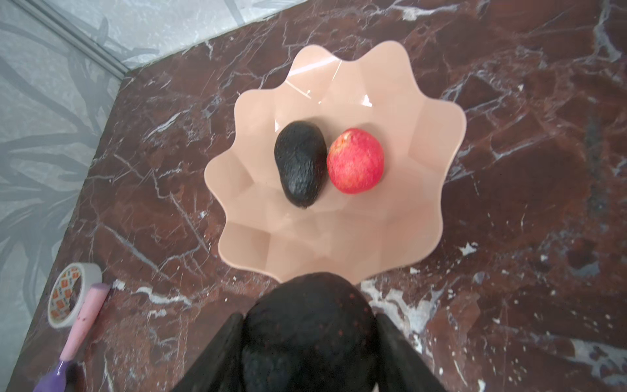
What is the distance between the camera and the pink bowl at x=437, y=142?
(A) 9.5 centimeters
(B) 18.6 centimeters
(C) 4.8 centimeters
B
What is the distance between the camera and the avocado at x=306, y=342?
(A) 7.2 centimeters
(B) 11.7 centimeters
A
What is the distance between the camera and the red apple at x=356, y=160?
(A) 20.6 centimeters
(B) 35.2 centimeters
A
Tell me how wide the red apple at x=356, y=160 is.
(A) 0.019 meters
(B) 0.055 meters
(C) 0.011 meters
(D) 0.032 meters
B
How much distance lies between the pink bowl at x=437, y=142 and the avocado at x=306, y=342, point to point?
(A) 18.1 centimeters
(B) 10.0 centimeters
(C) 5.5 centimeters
A
